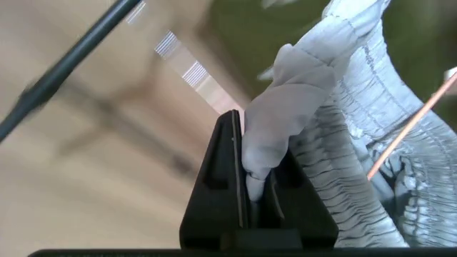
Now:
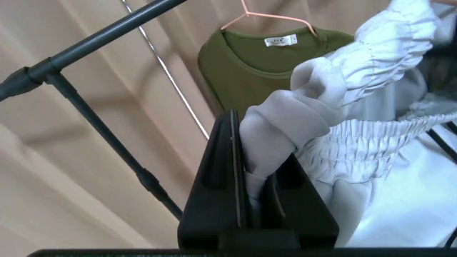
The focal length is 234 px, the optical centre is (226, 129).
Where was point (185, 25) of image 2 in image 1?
out of view
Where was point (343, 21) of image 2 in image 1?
out of view
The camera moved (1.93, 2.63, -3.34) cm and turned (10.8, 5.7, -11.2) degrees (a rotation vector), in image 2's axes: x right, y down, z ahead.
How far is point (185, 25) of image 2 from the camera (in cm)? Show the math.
Same point in image 1: out of view, so can't triangulate
Depth ≈ 55.3 cm
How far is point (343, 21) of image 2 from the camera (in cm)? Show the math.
Same point in image 1: out of view, so can't triangulate
Depth ≈ 66.0 cm
